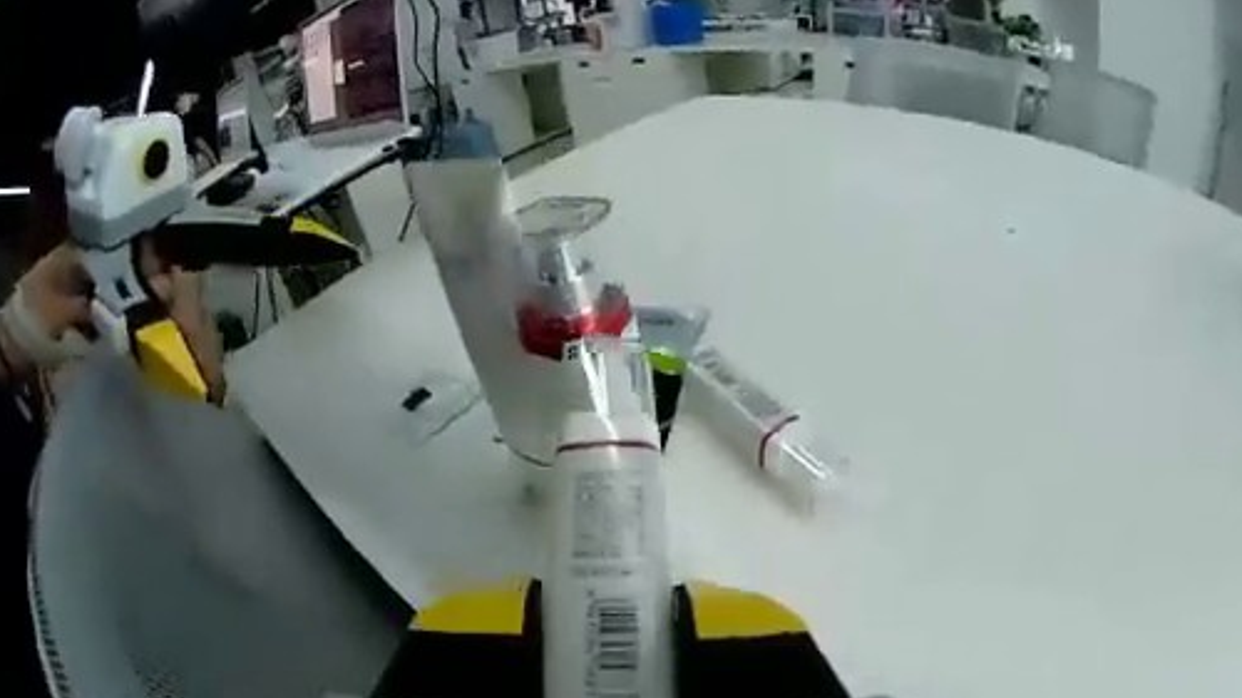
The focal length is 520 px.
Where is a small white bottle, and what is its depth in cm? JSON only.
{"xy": [766, 433], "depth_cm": 26.3}
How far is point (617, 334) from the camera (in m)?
0.193
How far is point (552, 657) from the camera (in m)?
0.091
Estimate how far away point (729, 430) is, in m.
0.289
